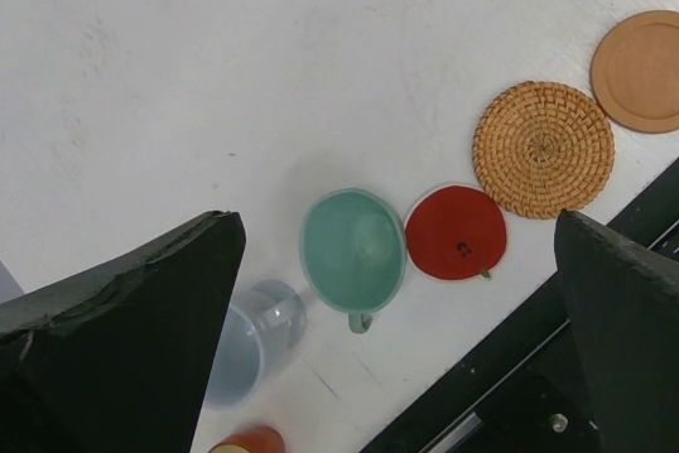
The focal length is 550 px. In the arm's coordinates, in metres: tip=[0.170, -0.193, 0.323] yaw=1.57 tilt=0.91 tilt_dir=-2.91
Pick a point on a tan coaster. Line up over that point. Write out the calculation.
Tan coaster: pixel (543, 134)
Spot straight below the gripper: (507, 180)
Error right in the image ≈ 0.028 m
Error up in the image ≈ 0.036 m
Image right, in the arm's axes = (cos(yaw), sin(yaw)) = (cos(1.57), sin(1.57)) = (0.001, 1.000)
Image up, in the arm's axes = (-sin(yaw), cos(yaw)) = (-1.000, 0.001)
Move = error right × image right + error up × image up = 0.028 × (0.001, 1.000) + 0.036 × (-1.000, 0.001) = (-0.036, 0.028) m
New position = tip + move = (0.170, -0.193) + (-0.036, 0.028) = (0.134, -0.165) m
Distance to move = √((-0.036)² + 0.028²) = 0.046 m
Lined up already (within 0.02 m)? 0.046 ≥ 0.02, so no
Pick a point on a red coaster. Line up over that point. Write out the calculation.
Red coaster: pixel (457, 231)
Spot straight below the gripper: (507, 180)
Error right in the image ≈ -0.041 m
Error up in the image ≈ -0.043 m
Image right, in the arm's axes = (cos(yaw), sin(yaw)) = (cos(1.57), sin(1.57)) = (0.001, 1.000)
Image up, in the arm's axes = (-sin(yaw), cos(yaw)) = (-1.000, 0.001)
Move = error right × image right + error up × image up = -0.041 × (0.001, 1.000) + (-0.043) × (-1.000, 0.001) = (0.043, -0.041) m
New position = tip + move = (0.170, -0.193) + (0.043, -0.041) = (0.213, -0.234) m
Distance to move = √(0.043² + (-0.041)²) = 0.059 m
Lined up already (within 0.02 m)? 0.059 ≥ 0.02, so no
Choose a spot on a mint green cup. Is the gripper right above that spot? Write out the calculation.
Mint green cup: pixel (354, 250)
Spot straight below the gripper: (507, 180)
Error right in the image ≈ -0.128 m
Error up in the image ≈ -0.061 m
Image right, in the arm's axes = (cos(yaw), sin(yaw)) = (cos(1.57), sin(1.57)) = (0.001, 1.000)
Image up, in the arm's axes = (-sin(yaw), cos(yaw)) = (-1.000, 0.001)
Move = error right × image right + error up × image up = -0.128 × (0.001, 1.000) + (-0.061) × (-1.000, 0.001) = (0.061, -0.128) m
New position = tip + move = (0.170, -0.193) + (0.061, -0.128) = (0.231, -0.321) m
Distance to move = √(0.061² + (-0.128)²) = 0.142 m
Lined up (within 0.02 m)? 0.142 ≥ 0.02, so no
